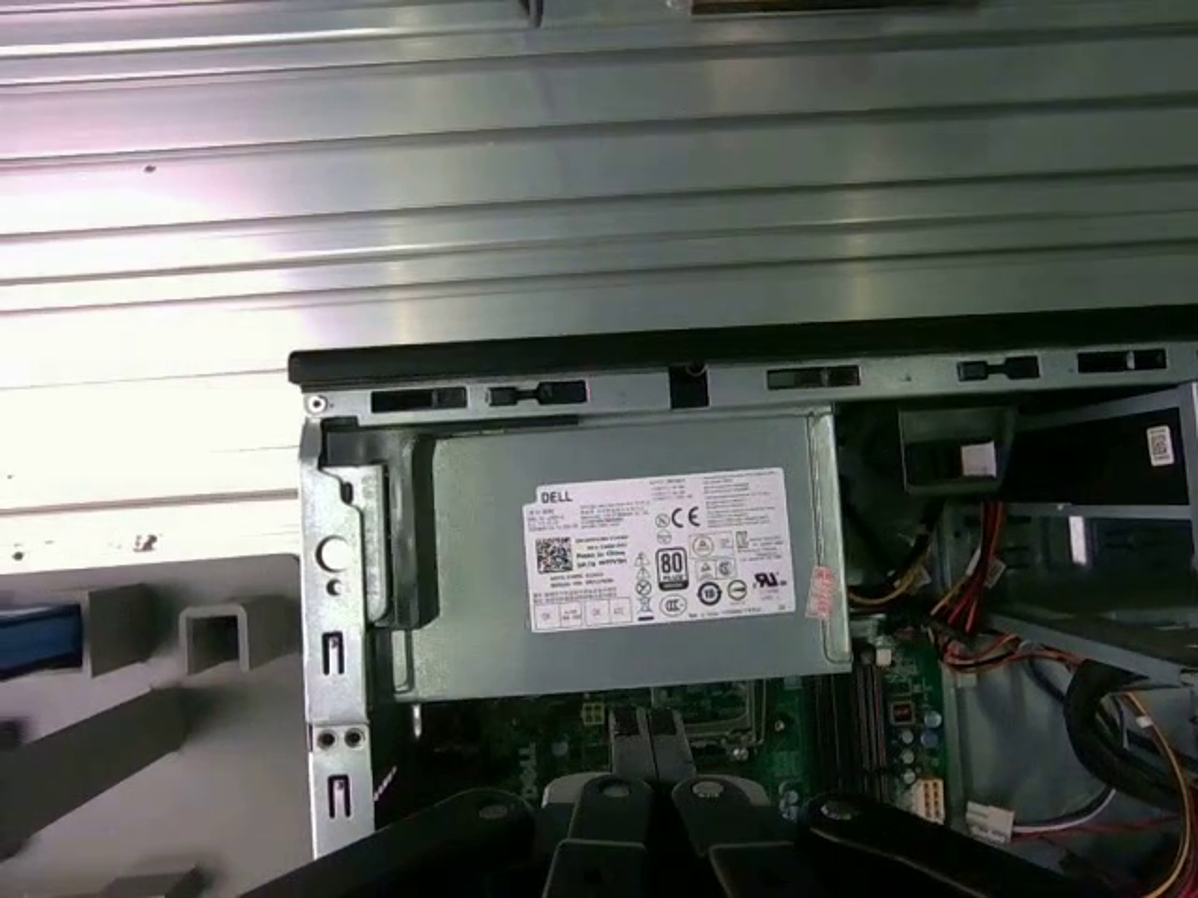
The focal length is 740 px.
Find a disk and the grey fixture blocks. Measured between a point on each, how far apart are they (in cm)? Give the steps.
Disk: pixel (36, 637), depth: about 30.2 cm
Grey fixture blocks: pixel (206, 637), depth: about 33.5 cm
Gap in the image plane: about 5.4 cm
Depth gap = 33.5 - 30.2 = 3.3 cm
Total distance = sqrt(gap in the image plane^2 + depth gap^2) = sqrt(5.4^2 + 3.3^2) = 6.3 cm
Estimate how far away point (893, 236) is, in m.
0.387
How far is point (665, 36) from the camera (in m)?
0.389
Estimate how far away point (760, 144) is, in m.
0.388
